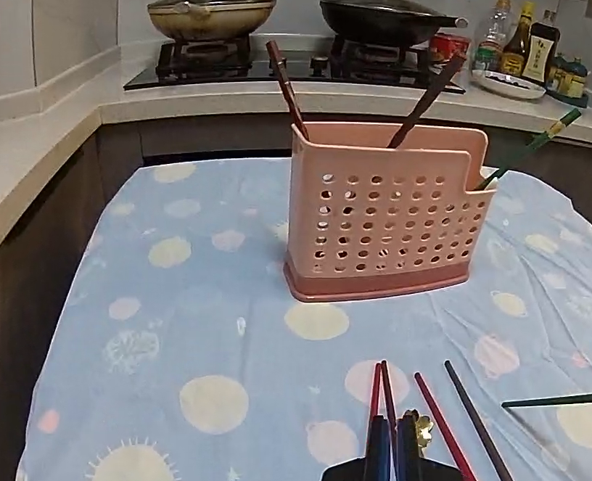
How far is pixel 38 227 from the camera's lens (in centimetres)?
57.3

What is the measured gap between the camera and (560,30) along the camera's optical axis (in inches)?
49.74

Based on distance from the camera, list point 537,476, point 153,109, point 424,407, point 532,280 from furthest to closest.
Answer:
point 153,109
point 532,280
point 424,407
point 537,476

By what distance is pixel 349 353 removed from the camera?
0.347 metres

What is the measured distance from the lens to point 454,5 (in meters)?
1.280

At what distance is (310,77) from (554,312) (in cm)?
71.6

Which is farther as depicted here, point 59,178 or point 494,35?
point 494,35

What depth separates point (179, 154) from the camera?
34.81 inches

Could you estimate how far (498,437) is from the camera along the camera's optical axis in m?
0.274

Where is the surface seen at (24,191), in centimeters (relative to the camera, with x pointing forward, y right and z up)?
(51.6, -36.6, 7.9)

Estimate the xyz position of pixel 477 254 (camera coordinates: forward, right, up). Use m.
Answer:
(0.479, 0.205, -0.013)

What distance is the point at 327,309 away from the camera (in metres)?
0.391

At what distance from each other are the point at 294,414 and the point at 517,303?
257 mm

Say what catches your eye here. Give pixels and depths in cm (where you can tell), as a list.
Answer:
- pink perforated utensil holder (389, 218): 37.1 cm
- small gold ornament (419, 426)
- blue spotted tablecloth (160, 349): 34.5 cm

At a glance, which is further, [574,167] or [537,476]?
[574,167]

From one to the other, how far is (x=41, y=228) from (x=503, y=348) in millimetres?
618

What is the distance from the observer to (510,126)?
2.936 feet

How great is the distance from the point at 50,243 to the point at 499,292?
623 mm
